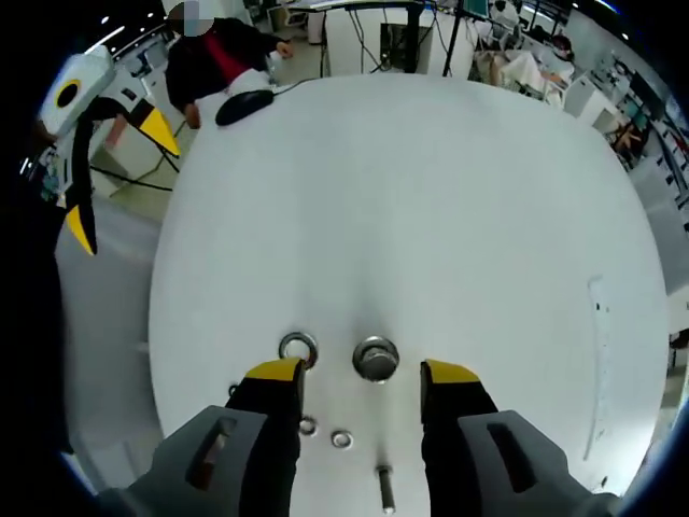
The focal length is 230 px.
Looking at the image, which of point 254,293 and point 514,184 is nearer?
point 254,293

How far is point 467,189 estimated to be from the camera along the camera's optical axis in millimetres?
220

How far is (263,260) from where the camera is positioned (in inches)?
8.08

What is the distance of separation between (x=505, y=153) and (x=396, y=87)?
0.208m

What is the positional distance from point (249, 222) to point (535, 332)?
0.316 m

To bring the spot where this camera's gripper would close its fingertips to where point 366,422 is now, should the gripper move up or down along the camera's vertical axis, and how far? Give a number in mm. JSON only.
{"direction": "down", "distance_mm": 68}

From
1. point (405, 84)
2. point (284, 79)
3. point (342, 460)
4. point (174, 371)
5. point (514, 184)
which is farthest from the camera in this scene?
point (284, 79)

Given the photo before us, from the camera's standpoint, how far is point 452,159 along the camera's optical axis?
0.236m

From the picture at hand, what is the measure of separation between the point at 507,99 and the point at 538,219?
32.2cm

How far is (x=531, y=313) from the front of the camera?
0.564ft

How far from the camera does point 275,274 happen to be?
20.0cm

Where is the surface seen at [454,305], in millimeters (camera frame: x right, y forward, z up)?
(89, 182, -36)

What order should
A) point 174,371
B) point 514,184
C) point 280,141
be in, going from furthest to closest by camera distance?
point 280,141, point 514,184, point 174,371

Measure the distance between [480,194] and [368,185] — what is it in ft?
0.415

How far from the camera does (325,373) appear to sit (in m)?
0.170

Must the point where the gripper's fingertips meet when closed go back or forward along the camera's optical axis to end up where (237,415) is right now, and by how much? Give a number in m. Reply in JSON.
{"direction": "back", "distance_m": 0.069}

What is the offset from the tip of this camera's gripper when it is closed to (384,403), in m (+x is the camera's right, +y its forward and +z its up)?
(0.023, 0.033, -0.051)

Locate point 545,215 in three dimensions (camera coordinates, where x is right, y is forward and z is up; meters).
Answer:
(0.243, 0.206, 0.060)

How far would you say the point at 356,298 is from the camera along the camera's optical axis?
189 millimetres

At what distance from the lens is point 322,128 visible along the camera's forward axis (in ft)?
0.864

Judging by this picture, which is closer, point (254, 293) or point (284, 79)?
point (254, 293)

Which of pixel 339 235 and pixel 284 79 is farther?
pixel 284 79

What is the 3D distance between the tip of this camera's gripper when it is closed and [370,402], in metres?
0.062

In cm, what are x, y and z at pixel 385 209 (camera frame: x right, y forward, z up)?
(3.3, 21.6, 5.2)

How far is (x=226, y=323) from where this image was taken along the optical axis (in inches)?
7.36

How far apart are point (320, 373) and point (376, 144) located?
0.820ft

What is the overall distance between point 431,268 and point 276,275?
0.456 ft
